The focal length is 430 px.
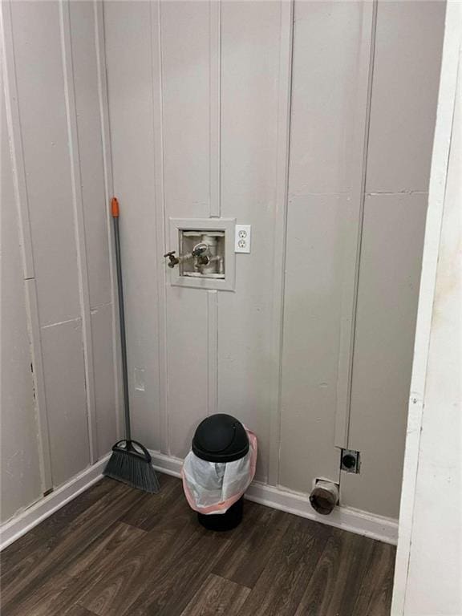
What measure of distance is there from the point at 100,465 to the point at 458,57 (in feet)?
6.98

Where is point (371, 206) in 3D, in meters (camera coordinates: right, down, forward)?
(0.50, -0.36, 1.52)

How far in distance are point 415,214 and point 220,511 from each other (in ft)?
4.38

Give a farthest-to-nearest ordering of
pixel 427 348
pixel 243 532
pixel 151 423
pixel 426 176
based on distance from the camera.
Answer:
1. pixel 151 423
2. pixel 243 532
3. pixel 426 176
4. pixel 427 348

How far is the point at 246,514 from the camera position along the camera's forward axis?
1.87 meters

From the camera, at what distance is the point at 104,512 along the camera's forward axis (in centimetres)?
188

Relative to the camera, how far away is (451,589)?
0.81 meters

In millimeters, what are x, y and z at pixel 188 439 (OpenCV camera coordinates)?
(-205, 638, 2082)

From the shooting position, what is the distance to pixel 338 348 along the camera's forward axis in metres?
1.67

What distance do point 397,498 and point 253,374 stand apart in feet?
2.44

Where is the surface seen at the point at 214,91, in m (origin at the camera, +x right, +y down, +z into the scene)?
(-0.07, -0.87, 1.71)

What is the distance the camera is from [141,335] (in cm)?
211

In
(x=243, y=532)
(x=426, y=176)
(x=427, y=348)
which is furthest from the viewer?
(x=243, y=532)

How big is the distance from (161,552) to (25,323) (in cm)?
104

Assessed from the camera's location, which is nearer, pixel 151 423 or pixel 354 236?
pixel 354 236

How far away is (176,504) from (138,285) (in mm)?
1023

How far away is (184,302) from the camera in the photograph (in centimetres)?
196

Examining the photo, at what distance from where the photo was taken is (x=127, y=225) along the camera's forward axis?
2.02 m

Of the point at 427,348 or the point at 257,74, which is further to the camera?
the point at 257,74

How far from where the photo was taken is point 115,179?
6.58 ft

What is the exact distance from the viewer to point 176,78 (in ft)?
5.85

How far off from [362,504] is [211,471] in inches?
25.0
